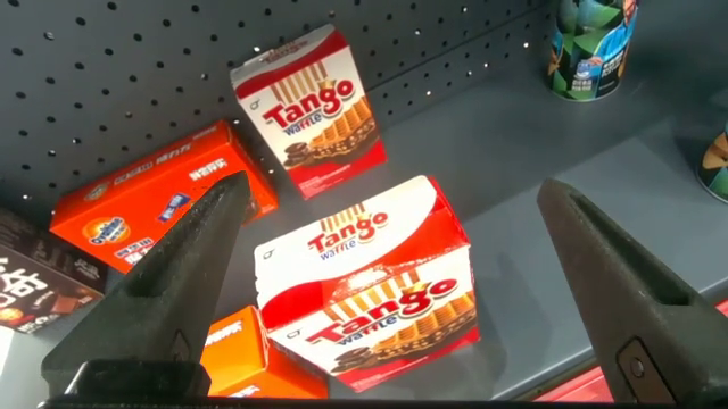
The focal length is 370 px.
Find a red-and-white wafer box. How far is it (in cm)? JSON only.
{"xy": [365, 274], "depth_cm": 16.4}
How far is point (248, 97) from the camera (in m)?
0.293
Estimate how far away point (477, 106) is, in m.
0.412
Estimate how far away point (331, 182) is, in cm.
39.1
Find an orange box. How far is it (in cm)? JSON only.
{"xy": [117, 215], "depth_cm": 33.1}
